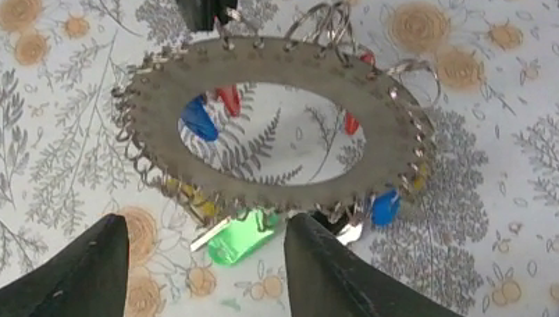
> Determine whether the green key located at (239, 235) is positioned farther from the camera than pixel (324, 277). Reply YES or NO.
YES.
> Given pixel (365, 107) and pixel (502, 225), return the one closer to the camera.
Pixel (365, 107).
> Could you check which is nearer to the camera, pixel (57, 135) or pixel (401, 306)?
Pixel (401, 306).
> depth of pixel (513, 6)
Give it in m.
0.417 m.
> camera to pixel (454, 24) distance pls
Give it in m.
0.417 m.
